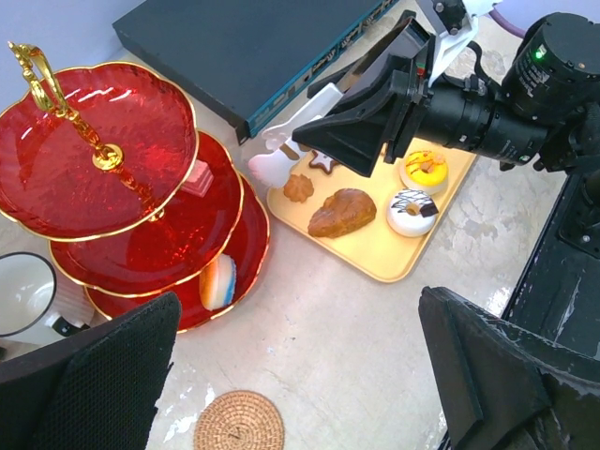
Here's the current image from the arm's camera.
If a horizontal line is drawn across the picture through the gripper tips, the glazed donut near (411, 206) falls above it.
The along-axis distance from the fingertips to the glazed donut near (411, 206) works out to 0.303m.
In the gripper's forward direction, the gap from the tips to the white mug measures 0.145m.
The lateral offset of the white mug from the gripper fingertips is 0.313m to the left.
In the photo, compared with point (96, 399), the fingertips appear higher.
